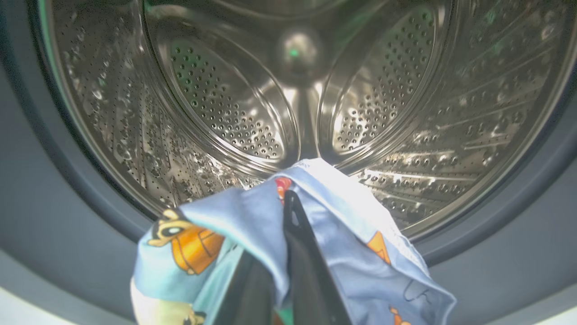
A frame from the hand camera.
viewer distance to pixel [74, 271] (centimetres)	11.3
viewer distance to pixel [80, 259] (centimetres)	11.8
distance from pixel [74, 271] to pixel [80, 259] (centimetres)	0.7
